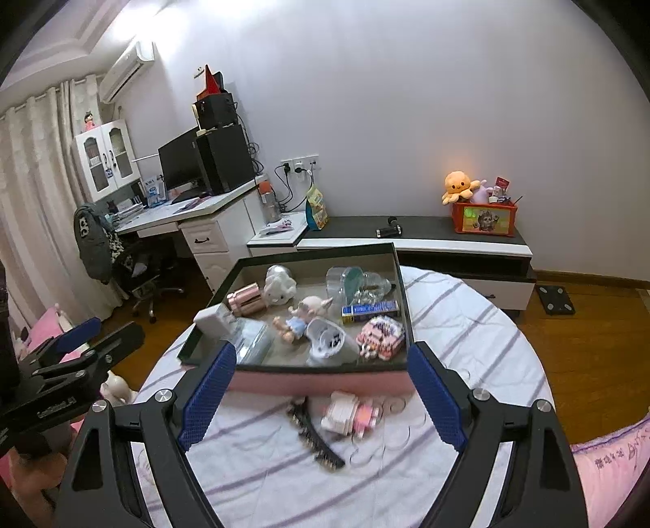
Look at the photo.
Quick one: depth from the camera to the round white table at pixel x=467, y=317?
29.9 centimetres from the camera.

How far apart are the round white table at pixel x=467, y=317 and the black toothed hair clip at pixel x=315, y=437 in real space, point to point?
Straight line: 24.7 centimetres.

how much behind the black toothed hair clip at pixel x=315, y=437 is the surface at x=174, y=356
I'd say 13.2 centimetres.

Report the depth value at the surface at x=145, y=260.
Roughly 157.6 centimetres from the viewpoint.

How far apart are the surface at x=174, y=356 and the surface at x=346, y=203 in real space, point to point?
128.6 centimetres

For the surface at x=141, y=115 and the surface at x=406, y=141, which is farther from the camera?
I think the surface at x=141, y=115.

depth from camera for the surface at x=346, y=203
I'd say 142.9 centimetres.

